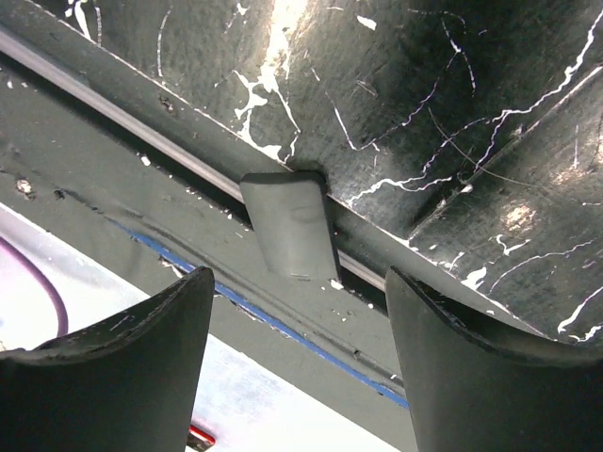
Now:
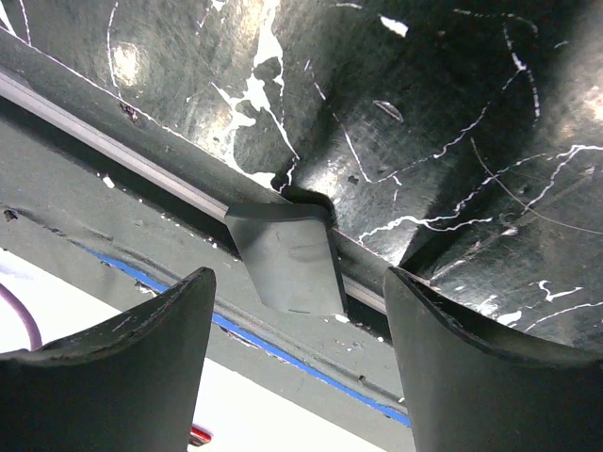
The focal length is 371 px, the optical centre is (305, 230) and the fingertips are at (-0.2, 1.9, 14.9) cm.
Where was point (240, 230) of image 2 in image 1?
[252, 195]
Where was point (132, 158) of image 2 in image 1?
[165, 144]
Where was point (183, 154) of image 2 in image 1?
[207, 139]
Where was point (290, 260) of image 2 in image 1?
[292, 222]
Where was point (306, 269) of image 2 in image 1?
[305, 232]
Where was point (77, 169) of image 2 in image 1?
[121, 149]
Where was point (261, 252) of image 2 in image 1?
[269, 216]
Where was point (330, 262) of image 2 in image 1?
[325, 224]
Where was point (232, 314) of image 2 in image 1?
[241, 288]
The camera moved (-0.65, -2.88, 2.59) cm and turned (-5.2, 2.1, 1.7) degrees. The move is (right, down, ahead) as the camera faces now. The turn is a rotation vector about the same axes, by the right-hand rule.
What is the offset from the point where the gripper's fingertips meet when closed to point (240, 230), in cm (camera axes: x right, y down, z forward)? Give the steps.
In image 1: (252, 195)
Lens distortion: small
With the camera's turn undone = (252, 195) rotated by (5.2, -2.1, -1.7) degrees = (236, 162)
Shift in y = 162 - 230 = -68 px
Pixels from centre = 162 - 230 = -68 px
Depth = (focal length * move down - pixels from centre * move ahead) / shift = (371 * (-2.88) - (-68) * 2.59) / (-68) = (-1068.48 - (-176.12)) / (-68) = -892.36 / (-68) = 13.1 cm
Right of the camera = (x - centre x) * depth / focal length = (240 - 305) * 13.1 / 371 = -2.3 cm
Down from the camera = (y - centre y) * depth / focal length = (230 - 230) * 13.1 / 371 = 0.0 cm
From the fingertips = (right, down, depth) - fingertips = (-2.3, 0.0, 13.1) - (-0.2, 1.9, 14.9) = (-2.1, -1.9, -1.8) cm
Between the fingers? no
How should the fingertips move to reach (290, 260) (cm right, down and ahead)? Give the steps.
In image 1: (292, 222)
Lens distortion: small
With the camera's turn undone = (292, 222) rotated by (5.2, -2.1, -1.7) degrees = (277, 189)
Shift in y = 189 - 260 = -71 px
Pixels from centre = 189 - 230 = -41 px
Depth = (focal length * move down - pixels from centre * move ahead) / shift = (371 * (-2.88) - (-41) * 2.59) / (-71) = (-1068.48 - (-106.19)) / (-71) = -962.29 / (-71) = 13.6 cm
Right of the camera = (x - centre x) * depth / focal length = (290 - 305) * 13.6 / 371 = -0.5 cm
Down from the camera = (y - centre y) * depth / focal length = (260 - 230) * 13.6 / 371 = 1.1 cm
From the fingertips = (right, down, depth) - fingertips = (-0.5, 1.1, 13.6) - (-0.2, 1.9, 14.9) = (-0.3, -0.8, -1.3) cm
Between the fingers? maybe
